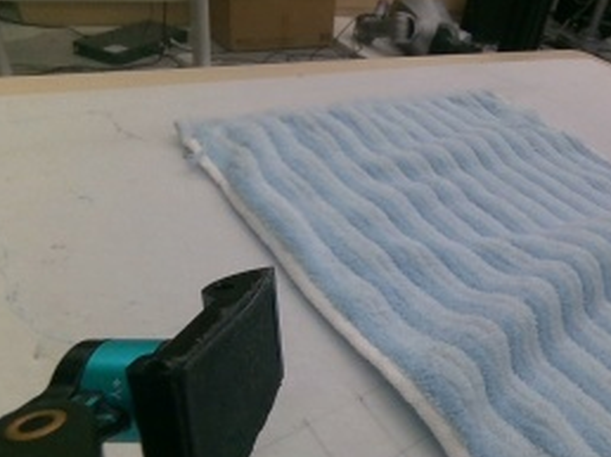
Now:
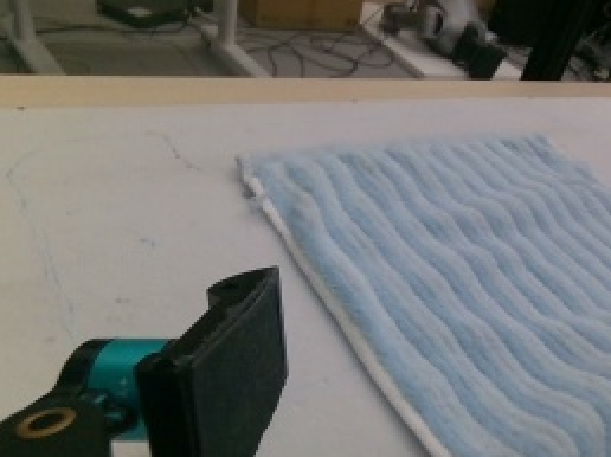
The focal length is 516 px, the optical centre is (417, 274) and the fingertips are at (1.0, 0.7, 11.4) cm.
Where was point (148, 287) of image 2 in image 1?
[84, 235]
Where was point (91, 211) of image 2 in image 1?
[30, 178]
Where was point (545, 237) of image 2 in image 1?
[489, 173]
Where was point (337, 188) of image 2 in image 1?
[276, 143]
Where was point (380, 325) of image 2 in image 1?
[314, 251]
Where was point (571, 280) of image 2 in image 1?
[514, 206]
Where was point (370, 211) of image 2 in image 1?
[309, 161]
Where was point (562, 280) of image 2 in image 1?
[504, 206]
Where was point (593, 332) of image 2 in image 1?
[531, 245]
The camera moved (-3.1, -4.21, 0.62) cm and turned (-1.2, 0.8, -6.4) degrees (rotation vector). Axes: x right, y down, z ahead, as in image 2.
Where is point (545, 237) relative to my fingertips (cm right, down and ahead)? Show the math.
Same point in image 1: (489, 173)
Lens distortion: small
Corrected for the turn = (489, 173) rotated by (1.2, -0.8, 6.4) degrees = (493, 170)
Shift in y = 170 - 237 = -67 px
Pixels from centre = 170 - 274 = -104 px
Depth = (focal length × move down - pixels from centre × move ahead) / shift = (516 × (-4.21) - (-104) × 0.62) / (-67) = (-2172.36 - (-64.48)) / (-67) = -2107.88 / (-67) = 31.5 cm
Right of the camera = (x - centre x) × depth / focal length = (545 - 417) × 31.5 / 516 = 7.8 cm
Down from the camera = (y - centre y) × depth / focal length = (237 - 274) × 31.5 / 516 = -2.3 cm
Offset = (right, down, depth) - fingertips = (7.8, -2.3, 31.5) - (1.0, 0.7, 11.4) = (6.8, -3.0, 20.1) cm
Would the fingertips close on that exact spot? no
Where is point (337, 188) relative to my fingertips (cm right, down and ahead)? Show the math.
Same point in image 1: (276, 143)
Lens distortion: small
Corrected for the turn = (276, 143) rotated by (1.2, -0.8, 6.4) degrees = (284, 115)
Shift in y = 115 - 188 = -73 px
Pixels from centre = 115 - 274 = -159 px
Depth = (focal length × move down - pixels from centre × move ahead) / shift = (516 × (-4.21) - (-159) × 0.62) / (-73) = (-2172.36 - (-98.58)) / (-73) = -2073.78 / (-73) = 28.4 cm
Right of the camera = (x - centre x) × depth / focal length = (337 - 417) × 28.4 / 516 = -4.4 cm
Down from the camera = (y - centre y) × depth / focal length = (188 - 274) × 28.4 / 516 = -4.7 cm
Offset = (right, down, depth) - fingertips = (-4.4, -4.7, 28.4) - (1.0, 0.7, 11.4) = (-5.4, -5.4, 17.0) cm
Would the fingertips close on that exact spot? no
